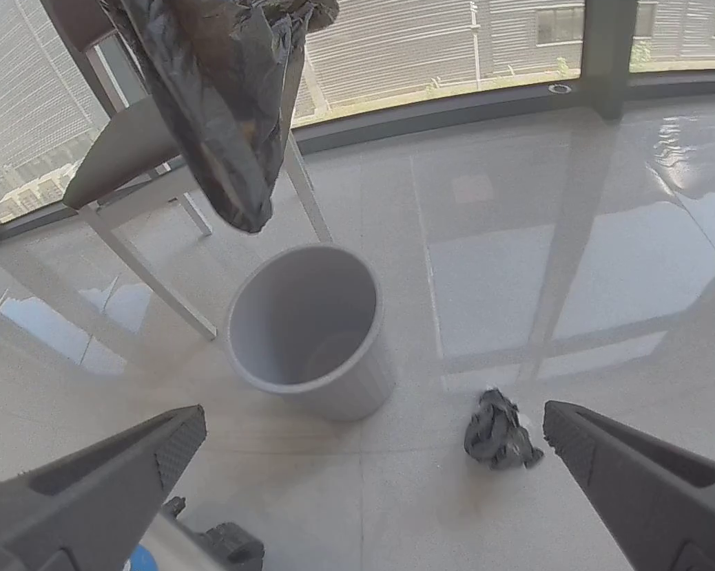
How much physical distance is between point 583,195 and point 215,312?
3.058ft

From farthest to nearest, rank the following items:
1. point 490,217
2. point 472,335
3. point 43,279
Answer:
point 43,279
point 490,217
point 472,335

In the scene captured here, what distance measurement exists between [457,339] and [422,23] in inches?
33.89

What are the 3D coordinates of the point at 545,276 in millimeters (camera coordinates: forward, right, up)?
(668, 379, 11)

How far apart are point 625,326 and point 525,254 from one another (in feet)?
0.81

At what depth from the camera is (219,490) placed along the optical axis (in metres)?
0.59

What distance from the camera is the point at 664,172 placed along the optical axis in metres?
0.71

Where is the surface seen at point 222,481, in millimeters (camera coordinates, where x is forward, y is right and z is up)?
(596, -242, -361)

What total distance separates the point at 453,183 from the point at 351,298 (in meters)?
0.47

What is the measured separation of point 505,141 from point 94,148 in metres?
1.01

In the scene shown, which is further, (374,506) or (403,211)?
(403,211)

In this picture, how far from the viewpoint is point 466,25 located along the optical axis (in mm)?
832

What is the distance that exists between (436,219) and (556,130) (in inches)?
19.78

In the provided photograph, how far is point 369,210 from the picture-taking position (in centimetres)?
89.9

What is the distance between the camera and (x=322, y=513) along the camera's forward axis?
21.07 inches

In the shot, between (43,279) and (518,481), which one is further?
(43,279)

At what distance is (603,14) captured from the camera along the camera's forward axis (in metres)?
0.67

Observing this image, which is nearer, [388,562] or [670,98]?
[388,562]

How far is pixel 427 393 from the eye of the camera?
0.61 meters

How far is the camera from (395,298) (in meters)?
0.74

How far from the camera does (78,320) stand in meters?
0.94

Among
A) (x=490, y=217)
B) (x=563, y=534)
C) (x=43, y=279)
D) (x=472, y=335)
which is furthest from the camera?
(x=43, y=279)

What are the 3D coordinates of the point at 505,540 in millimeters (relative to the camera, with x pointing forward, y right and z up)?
(449, 210, -381)
